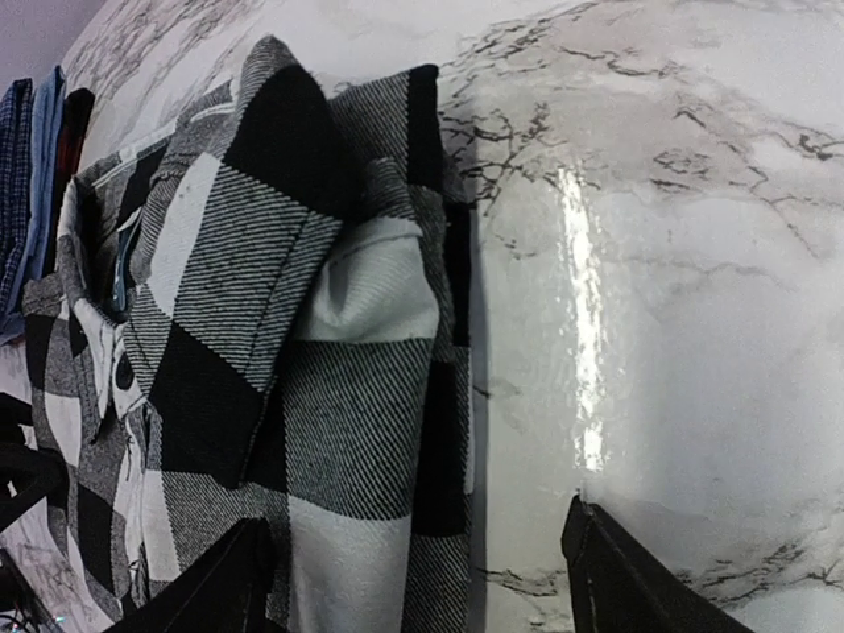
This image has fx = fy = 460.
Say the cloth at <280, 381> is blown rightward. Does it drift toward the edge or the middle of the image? the middle
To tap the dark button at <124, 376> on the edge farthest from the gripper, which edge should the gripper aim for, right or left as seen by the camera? left
